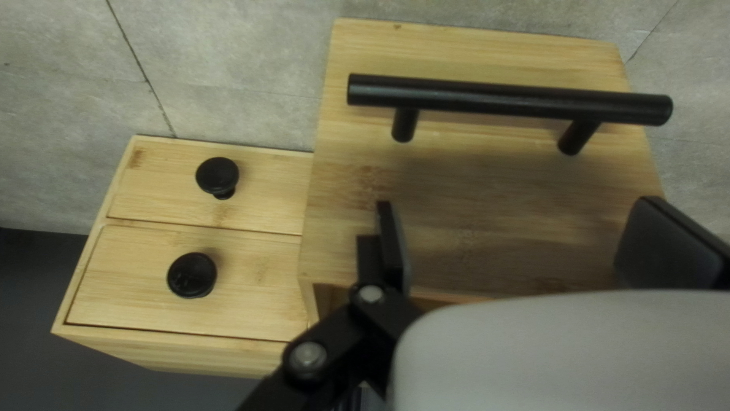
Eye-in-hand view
I'm checking: the black bar handle at pixel (509, 97) further than 3 inches from the camera?
Options: No | Yes
Yes

Estimate how far from the lens the surface at (645, 23) is.
Options: 3.1 inches | 1.8 inches | 5.2 inches | 8.8 inches
8.8 inches

Estimate depth: the surface at (317, 109).
Options: 11.9 inches | 24.9 inches | 5.7 inches | 2.7 inches
11.9 inches

Is the gap between the camera and the surface at (72, 246) smaller than 10 inches?
Options: Yes | No
No

Estimate the distance that separates the black bar handle at pixel (509, 97) and the surface at (72, 246).
Options: 25.2 inches | 51.0 inches | 103.2 inches
25.2 inches

Which has the larger depth value, the surface at (42, 204) or the surface at (200, 228)?
Options: the surface at (200, 228) | the surface at (42, 204)
the surface at (42, 204)

